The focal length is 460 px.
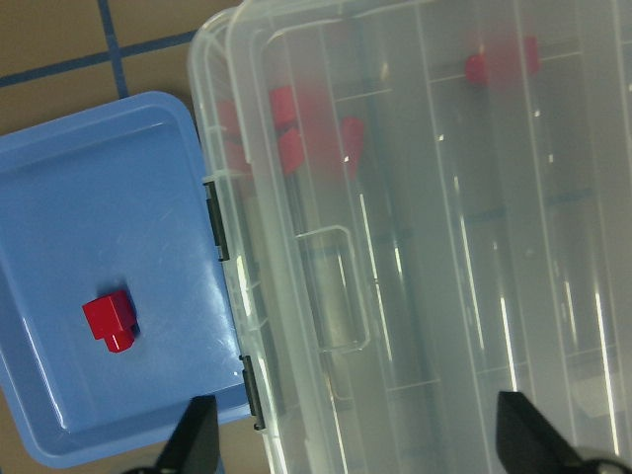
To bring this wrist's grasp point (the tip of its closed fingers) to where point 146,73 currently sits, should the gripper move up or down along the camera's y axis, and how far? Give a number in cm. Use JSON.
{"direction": "up", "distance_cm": 22.1}

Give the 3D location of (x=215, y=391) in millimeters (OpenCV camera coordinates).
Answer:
(-109, 162, 486)

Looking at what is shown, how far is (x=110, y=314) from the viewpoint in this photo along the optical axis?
0.448m

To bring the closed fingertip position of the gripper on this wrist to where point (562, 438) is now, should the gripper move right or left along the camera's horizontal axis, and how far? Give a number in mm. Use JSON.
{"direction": "right", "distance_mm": 49}

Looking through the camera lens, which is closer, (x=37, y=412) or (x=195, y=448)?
(x=195, y=448)

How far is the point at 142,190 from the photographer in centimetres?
46.2

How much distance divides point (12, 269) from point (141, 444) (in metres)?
0.224

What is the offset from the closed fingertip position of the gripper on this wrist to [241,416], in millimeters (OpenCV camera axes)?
(-91, 123, 305)

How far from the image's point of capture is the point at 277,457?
1.012ft

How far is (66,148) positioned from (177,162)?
0.107m

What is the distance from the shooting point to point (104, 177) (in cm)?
46.0

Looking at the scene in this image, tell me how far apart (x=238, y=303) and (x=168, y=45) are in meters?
0.292

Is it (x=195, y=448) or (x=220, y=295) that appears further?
(x=220, y=295)

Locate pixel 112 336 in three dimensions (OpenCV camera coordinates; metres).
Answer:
(-0.204, 0.096, 0.452)

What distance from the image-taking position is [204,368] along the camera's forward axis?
1.585 feet

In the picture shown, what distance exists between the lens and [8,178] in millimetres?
459

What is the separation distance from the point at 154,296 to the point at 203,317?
5.5 cm

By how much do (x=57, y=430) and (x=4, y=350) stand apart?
10.2 centimetres

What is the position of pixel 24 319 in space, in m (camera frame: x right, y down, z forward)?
(-0.307, 0.084, 0.476)

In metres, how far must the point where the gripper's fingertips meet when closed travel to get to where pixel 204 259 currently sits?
0.338

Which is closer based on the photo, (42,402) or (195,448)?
(195,448)

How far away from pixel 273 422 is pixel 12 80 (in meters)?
0.418

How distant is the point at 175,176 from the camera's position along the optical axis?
461mm

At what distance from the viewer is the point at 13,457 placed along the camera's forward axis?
1.602ft

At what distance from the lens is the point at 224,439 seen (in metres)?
0.490
